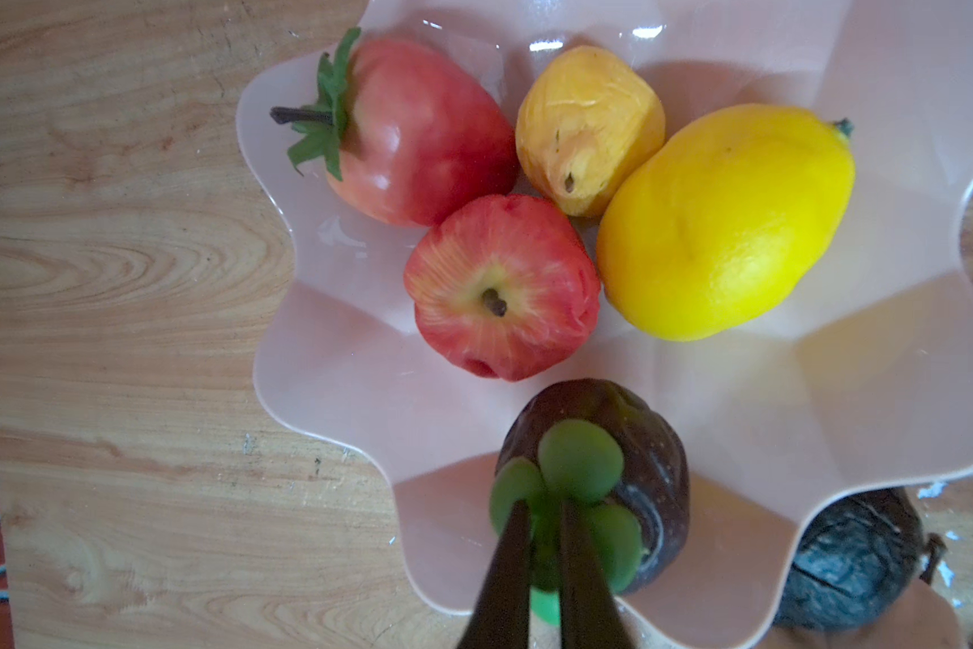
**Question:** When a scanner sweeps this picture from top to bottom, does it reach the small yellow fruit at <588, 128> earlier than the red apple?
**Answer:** yes

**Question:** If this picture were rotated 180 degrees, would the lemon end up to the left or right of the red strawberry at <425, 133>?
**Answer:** left

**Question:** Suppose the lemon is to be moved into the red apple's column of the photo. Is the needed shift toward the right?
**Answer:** no

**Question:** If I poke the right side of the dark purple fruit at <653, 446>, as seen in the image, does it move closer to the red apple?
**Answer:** yes

